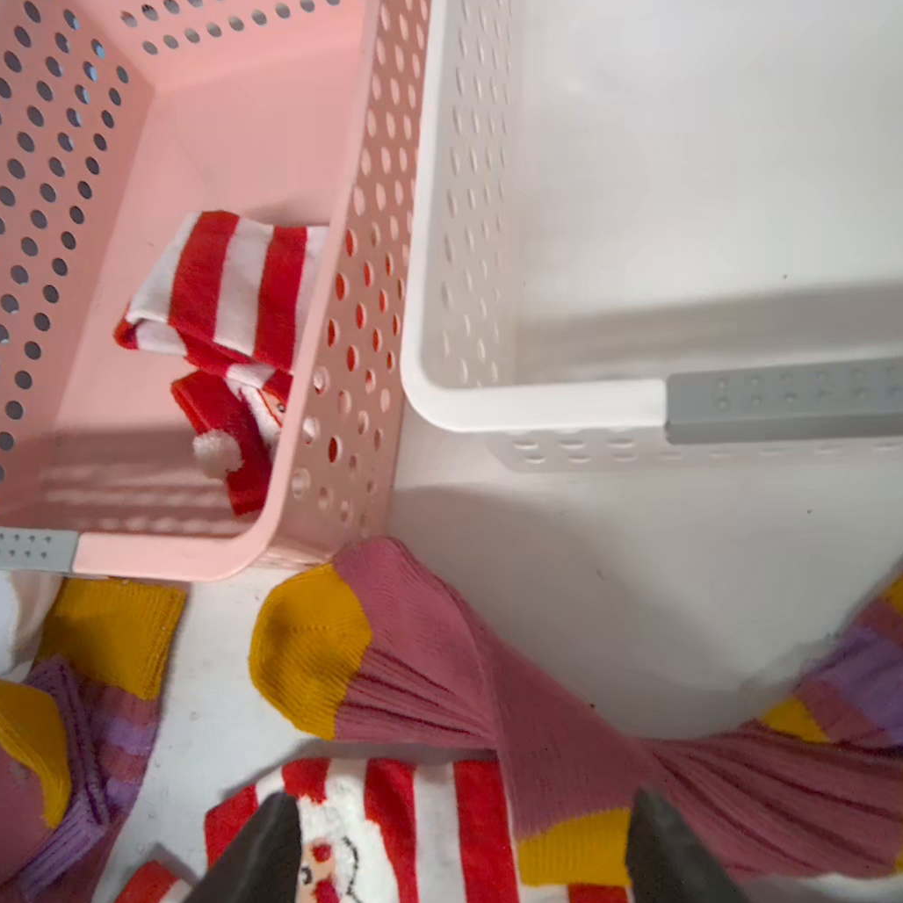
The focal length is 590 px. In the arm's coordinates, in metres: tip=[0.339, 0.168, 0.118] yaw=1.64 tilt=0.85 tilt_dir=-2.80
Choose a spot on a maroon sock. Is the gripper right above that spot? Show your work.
Maroon sock: at (435, 694)
Spot straight below the gripper: (529, 784)
Offset right in the image ≈ -0.038 m
Offset up in the image ≈ 0.021 m
Image right, in the arm's axes = (cos(yaw), sin(yaw)) = (cos(1.64), sin(1.64)) = (-0.069, 0.998)
Image up, in the arm's axes = (-sin(yaw), cos(yaw)) = (-0.998, -0.069)
Move = offset right × image right + offset up × image up = -0.038 × (-0.069, 0.998) + 0.021 × (-0.998, -0.069) = (-0.018, -0.039) m
Goal = tip + move = (0.339, 0.168) + (-0.018, -0.039) = (0.321, 0.129) m
Distance to move = √((-0.018)² + (-0.039)²) = 0.043 m
Lined up (within 0.02 m)? 0.043 ≥ 0.02, so no
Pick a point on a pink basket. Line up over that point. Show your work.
Pink basket: at (206, 101)
Spot straight below the gripper: (529, 784)
Offset right in the image ≈ -0.183 m
Offset up in the image ≈ 0.320 m
Image right, in the arm's axes = (cos(yaw), sin(yaw)) = (cos(1.64), sin(1.64)) = (-0.069, 0.998)
Image up, in the arm's axes = (-sin(yaw), cos(yaw)) = (-0.998, -0.069)
Move = offset right × image right + offset up × image up = -0.183 × (-0.069, 0.998) + 0.320 × (-0.998, -0.069) = (-0.307, -0.205) m
Goal = tip + move = (0.339, 0.168) + (-0.307, -0.205) = (0.032, -0.037) m
Distance to move = √((-0.307)² + (-0.205)²) = 0.369 m
Already lined up (within 0.02 m)? 0.369 ≥ 0.02, so no
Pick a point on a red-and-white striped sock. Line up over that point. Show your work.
Red-and-white striped sock: at (233, 292)
Spot straight below the gripper: (529, 784)
Offset right in the image ≈ -0.108 m
Offset up in the image ≈ 0.155 m
Image right, in the arm's axes = (cos(yaw), sin(yaw)) = (cos(1.64), sin(1.64)) = (-0.069, 0.998)
Image up, in the arm's axes = (-sin(yaw), cos(yaw)) = (-0.998, -0.069)
Move = offset right × image right + offset up × image up = -0.108 × (-0.069, 0.998) + 0.155 × (-0.998, -0.069) = (-0.147, -0.118) m
Goal = tip + move = (0.339, 0.168) + (-0.147, -0.118) = (0.192, 0.050) m
Distance to move = √((-0.147)² + (-0.118)²) = 0.189 m
Already lined up (within 0.02 m)? 0.189 ≥ 0.02, so no
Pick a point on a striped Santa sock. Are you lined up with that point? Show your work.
Striped Santa sock: at (435, 876)
Spot straight below the gripper: (529, 784)
Offset right in the image ≈ -0.035 m
Offset up in the image ≈ -0.028 m
Image right, in the arm's axes = (cos(yaw), sin(yaw)) = (cos(1.64), sin(1.64)) = (-0.069, 0.998)
Image up, in the arm's axes = (-sin(yaw), cos(yaw)) = (-0.998, -0.069)
Move = offset right × image right + offset up × image up = -0.035 × (-0.069, 0.998) + (-0.028) × (-0.998, -0.069) = (0.030, -0.033) m
Goal = tip + move = (0.339, 0.168) + (0.030, -0.033) = (0.369, 0.135) m
Distance to move = √(0.030² + (-0.033)²) = 0.045 m
Lined up (within 0.02 m)? 0.045 ≥ 0.02, so no
